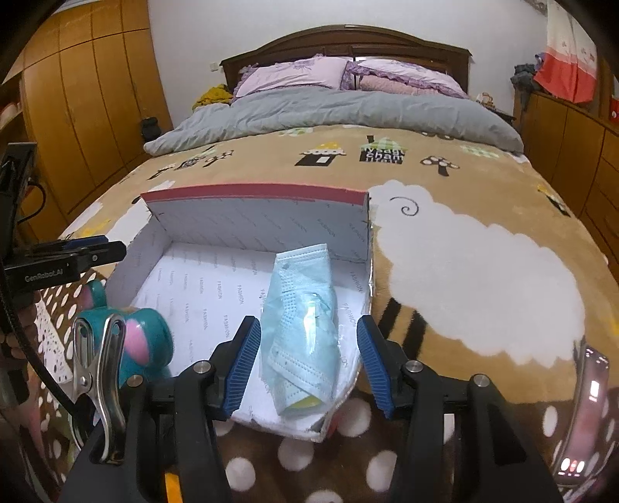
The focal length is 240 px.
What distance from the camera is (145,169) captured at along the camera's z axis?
81.6 cm

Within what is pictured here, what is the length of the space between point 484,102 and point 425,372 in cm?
207.5

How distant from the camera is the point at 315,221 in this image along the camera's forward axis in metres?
0.203

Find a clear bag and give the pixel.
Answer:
(299,322)

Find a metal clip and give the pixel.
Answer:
(99, 371)

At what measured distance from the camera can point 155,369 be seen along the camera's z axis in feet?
0.343

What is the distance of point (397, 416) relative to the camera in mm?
61

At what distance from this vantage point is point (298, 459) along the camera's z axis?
125mm

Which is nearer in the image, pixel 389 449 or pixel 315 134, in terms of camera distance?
pixel 389 449

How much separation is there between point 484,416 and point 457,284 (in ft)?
0.634

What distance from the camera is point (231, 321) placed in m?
0.210

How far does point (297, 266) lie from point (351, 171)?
0.309 metres

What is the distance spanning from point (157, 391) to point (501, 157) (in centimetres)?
84.7

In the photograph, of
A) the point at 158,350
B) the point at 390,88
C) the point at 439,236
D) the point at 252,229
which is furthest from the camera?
the point at 390,88

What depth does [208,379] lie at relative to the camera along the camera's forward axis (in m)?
0.069

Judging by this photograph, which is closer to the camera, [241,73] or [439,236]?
[439,236]

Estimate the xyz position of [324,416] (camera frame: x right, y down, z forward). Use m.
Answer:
(0.007, 0.084, 0.107)

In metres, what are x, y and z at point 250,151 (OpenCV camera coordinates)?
(-0.174, -0.313, 0.622)

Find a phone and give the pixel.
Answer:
(584, 418)

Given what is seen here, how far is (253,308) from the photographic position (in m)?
0.216
